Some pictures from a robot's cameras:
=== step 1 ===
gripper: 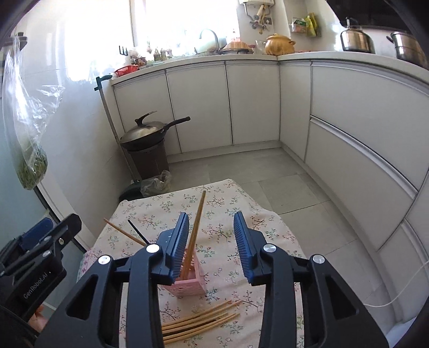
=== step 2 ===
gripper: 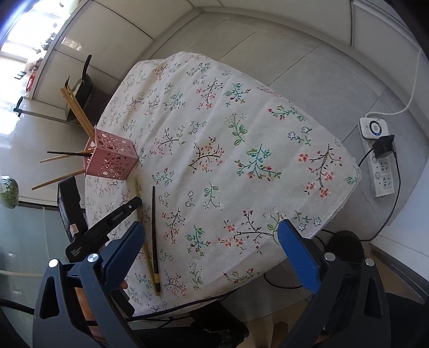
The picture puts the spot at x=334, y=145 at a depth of 15 centimetres.
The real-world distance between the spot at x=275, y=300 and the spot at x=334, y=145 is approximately 46 centimetres.
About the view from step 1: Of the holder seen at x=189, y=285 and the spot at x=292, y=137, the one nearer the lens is the holder seen at x=189, y=285.
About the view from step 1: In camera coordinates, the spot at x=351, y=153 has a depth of 52 centimetres.
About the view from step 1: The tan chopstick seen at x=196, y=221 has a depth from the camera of 28 centimetres.
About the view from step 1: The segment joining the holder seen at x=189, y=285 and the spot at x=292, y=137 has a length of 113 centimetres.
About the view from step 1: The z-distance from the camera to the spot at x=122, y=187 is 98 centimetres.
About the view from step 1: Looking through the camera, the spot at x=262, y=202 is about 86 centimetres away.
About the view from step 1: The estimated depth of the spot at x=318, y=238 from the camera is 60 centimetres.
